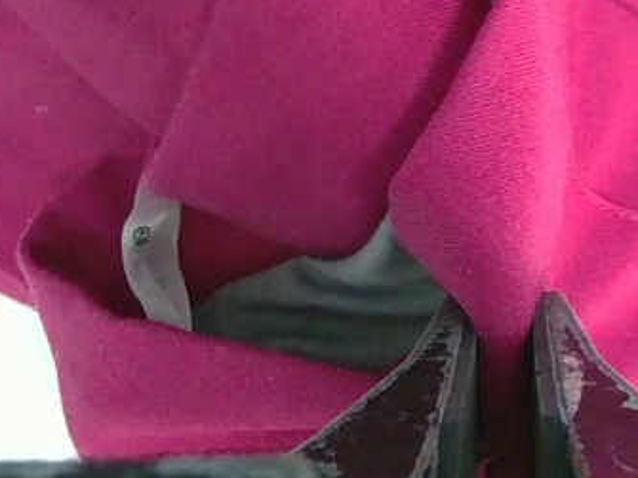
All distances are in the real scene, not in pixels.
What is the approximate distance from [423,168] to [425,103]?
0.012 meters

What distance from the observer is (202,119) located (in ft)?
0.449

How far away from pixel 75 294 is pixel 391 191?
61 mm

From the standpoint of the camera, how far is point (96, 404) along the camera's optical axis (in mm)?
153

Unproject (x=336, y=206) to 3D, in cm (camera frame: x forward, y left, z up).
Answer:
(13.7, -0.3, 0.5)

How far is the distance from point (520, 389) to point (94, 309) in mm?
74

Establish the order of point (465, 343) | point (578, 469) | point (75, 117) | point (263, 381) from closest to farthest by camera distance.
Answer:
1. point (578, 469)
2. point (465, 343)
3. point (263, 381)
4. point (75, 117)

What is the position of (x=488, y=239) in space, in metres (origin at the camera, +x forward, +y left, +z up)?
(0.123, -0.026, 0.000)

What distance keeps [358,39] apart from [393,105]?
11 millimetres

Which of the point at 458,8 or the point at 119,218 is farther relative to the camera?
the point at 119,218

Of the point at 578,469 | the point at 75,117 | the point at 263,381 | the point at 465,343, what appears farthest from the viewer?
the point at 75,117

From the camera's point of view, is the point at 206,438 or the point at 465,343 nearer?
the point at 465,343

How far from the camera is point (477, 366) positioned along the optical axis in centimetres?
11.8

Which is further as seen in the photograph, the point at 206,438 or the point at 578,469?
the point at 206,438

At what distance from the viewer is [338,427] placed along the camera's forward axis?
0.087 meters

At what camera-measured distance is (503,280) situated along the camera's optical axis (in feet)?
0.403

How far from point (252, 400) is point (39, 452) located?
0.541 feet

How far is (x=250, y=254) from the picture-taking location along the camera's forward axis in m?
0.151

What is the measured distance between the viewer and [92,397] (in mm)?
153

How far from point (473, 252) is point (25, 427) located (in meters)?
0.201

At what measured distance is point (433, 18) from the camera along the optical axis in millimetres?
125

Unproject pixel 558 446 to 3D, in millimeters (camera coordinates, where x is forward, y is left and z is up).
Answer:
(77, -23, -20)

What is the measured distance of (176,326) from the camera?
0.154 metres
